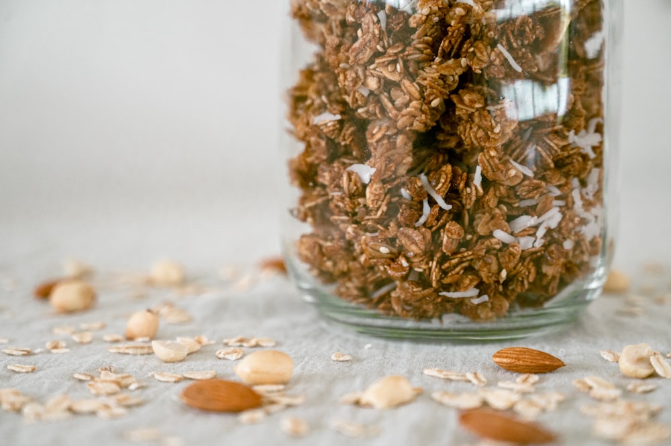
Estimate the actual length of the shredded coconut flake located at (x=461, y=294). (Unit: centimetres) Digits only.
1.2

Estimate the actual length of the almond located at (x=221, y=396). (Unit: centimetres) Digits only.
2.2

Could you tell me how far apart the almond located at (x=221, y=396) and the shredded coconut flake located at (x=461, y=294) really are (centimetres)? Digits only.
8.4

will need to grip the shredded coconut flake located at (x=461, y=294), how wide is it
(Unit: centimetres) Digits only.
0.2

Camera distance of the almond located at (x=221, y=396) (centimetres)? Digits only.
28.3

